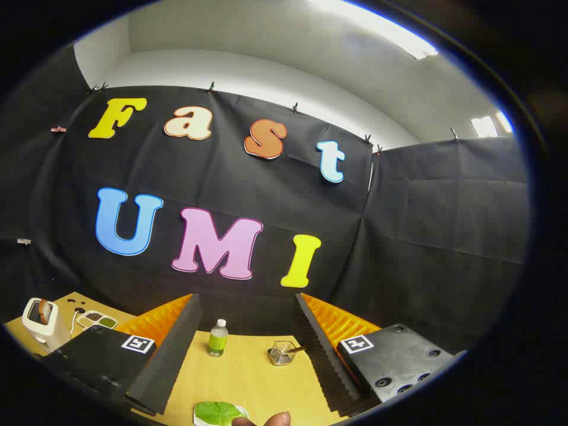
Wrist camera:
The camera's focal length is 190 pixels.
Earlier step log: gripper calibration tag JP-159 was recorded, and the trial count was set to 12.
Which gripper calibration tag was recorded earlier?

JP-159

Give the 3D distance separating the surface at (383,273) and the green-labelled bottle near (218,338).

32.7 inches.

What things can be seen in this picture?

There is a bottle, a small clear container, a green item, a white object, gripper jaws, fingertips, a table and a black curtain with colourful letters.

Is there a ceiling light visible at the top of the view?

Yes, a bright ceiling light is visible at the top.

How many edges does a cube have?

Twelve edges

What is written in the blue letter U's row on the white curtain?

It says UMI, but the curtain is black.

